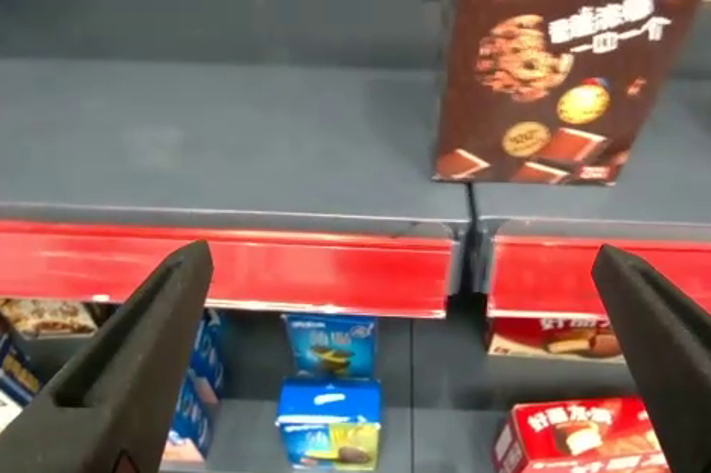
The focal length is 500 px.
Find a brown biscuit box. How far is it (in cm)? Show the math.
Position in the image: (557, 63)
Edge pixels: (445, 92), (656, 92)
Size in the image = 656 - 445 = 211 px
Actual size ≈ 8.9 cm
Distance = focal length · actual size / size in the image = 500 · 8.9 / 211 = 21.1 cm
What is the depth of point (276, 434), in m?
0.57
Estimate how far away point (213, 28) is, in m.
0.36
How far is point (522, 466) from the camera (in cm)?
48.7
